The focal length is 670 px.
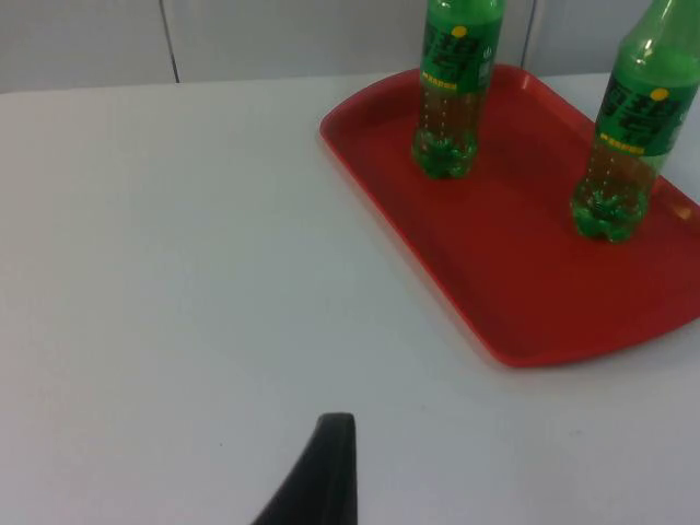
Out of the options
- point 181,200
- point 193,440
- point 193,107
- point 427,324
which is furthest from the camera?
point 193,107

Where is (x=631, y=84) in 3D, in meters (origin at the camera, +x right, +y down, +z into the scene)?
(0.196, -0.134, 0.480)

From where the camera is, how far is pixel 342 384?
0.48 meters

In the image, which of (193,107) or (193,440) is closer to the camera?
(193,440)

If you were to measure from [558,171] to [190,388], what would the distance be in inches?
15.67

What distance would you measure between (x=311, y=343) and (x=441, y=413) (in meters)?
0.11

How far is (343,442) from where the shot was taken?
0.10 meters

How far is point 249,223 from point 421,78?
0.20 meters

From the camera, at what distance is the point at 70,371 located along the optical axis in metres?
0.48

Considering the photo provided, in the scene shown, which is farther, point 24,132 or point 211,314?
point 24,132

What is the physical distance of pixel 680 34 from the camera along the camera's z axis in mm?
457

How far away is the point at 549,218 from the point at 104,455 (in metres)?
0.41

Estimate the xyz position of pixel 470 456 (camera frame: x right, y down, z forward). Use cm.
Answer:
(7.6, 11.9, 44.1)

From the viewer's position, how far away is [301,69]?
750 millimetres

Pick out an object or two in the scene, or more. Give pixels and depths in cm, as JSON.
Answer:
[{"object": "tray", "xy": [514, 264], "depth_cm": 56.0}]

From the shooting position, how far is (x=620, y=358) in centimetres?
49.8

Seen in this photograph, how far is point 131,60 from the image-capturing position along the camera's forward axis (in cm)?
71.8

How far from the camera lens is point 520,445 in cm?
44.7
